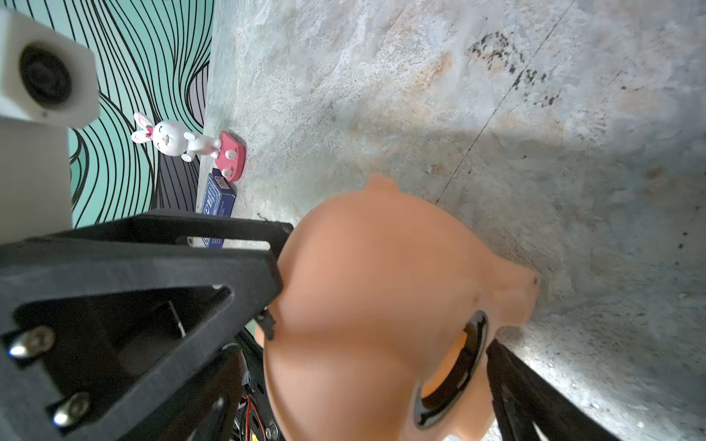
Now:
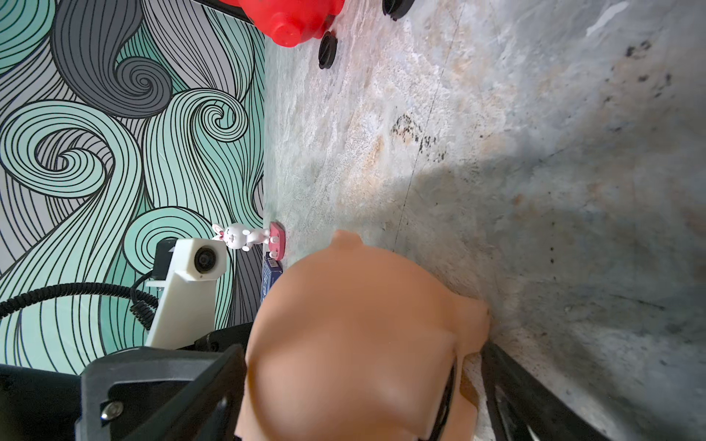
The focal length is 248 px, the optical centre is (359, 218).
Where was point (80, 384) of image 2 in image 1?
out of view
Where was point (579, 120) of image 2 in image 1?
out of view
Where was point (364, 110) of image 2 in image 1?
[425, 11]
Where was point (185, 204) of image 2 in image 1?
hidden
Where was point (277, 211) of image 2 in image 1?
[232, 119]
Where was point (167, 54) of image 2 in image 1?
out of view
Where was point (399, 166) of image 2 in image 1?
[472, 99]
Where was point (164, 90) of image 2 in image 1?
out of view
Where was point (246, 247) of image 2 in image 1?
[187, 156]
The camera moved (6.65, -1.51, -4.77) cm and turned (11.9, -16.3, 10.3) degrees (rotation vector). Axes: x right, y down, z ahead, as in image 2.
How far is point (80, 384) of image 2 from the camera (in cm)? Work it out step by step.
In image 1: out of view, so can't triangulate
Estimated depth ≈ 11.8 cm
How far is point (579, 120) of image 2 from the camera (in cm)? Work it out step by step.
In image 1: out of view, so can't triangulate
Estimated depth ≈ 9.7 cm
